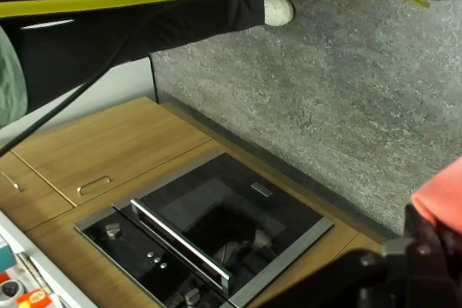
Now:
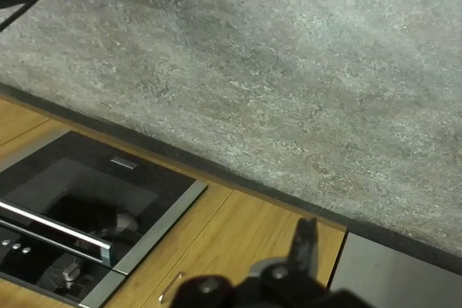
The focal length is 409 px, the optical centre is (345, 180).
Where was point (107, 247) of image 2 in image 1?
[227, 278]
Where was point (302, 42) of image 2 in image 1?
[452, 86]
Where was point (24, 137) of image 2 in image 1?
[187, 155]
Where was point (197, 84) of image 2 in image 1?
[338, 121]
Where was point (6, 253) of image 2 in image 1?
[150, 269]
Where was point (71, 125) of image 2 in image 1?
[227, 146]
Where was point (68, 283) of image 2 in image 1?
[189, 306]
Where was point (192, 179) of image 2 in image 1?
[320, 215]
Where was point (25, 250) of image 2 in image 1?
[162, 266]
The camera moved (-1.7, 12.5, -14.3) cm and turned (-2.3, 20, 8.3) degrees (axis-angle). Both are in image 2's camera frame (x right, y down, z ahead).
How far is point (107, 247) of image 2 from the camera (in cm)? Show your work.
Match in image 1: (227, 278)
Lens distortion: small
Without the rotation = (227, 278) rotated by (2.3, -20, -8.3) degrees = (68, 307)
Parallax in y = 307 − 247 = 60 px
Pixels from centre = 307 − 180 = 127 px
Depth = (focal length × move down − pixels from centre × move ahead) ÷ parallax = (409 × 12.5 − 127 × (-14.3)) ÷ 60 = (5112.5 − (-1816.1)) ÷ 60 = 6928.6 ÷ 60 = 115.5 cm
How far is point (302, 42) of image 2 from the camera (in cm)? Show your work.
Match in image 1: (452, 86)
Lens distortion: small
Without the rotation = (452, 86) rotated by (2.3, -20, -8.3) degrees = (292, 67)
Parallax in y = 67 − 42 = 25 px
Pixels from centre = 67 − 180 = -113 px
Depth = (focal length × move down − pixels from centre × move ahead) ÷ parallax = (409 × 12.5 − (-113) × (-14.3)) ÷ 25 = (5112.5 − 1615.9) ÷ 25 = 3496.6 ÷ 25 = 139.9 cm
